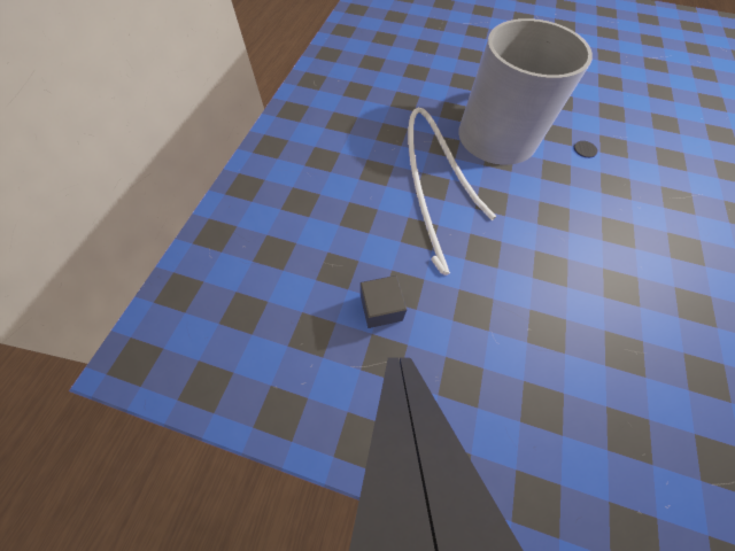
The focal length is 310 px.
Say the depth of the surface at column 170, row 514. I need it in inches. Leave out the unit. 31.5
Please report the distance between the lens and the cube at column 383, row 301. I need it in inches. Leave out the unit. 8.4
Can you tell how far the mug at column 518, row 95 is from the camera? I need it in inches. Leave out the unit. 9.8
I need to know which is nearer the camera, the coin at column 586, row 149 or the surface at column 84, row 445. coin at column 586, row 149
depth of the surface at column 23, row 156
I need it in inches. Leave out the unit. 15.5
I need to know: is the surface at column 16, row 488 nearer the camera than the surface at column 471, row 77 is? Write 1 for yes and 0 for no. 0
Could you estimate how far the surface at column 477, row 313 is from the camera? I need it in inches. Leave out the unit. 9.5
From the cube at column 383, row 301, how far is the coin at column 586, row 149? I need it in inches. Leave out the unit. 10.9
